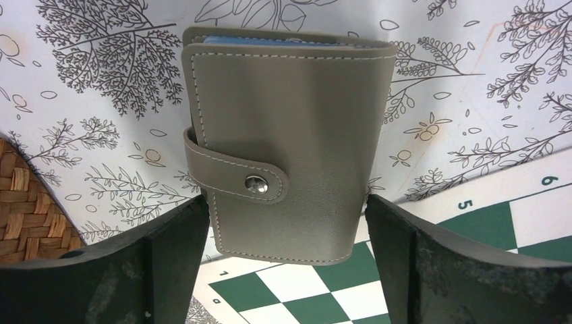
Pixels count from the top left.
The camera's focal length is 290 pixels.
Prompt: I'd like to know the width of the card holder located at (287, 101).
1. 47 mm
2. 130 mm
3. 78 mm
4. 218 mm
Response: 3.

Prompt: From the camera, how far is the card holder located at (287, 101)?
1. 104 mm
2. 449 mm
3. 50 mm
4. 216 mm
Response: 1.

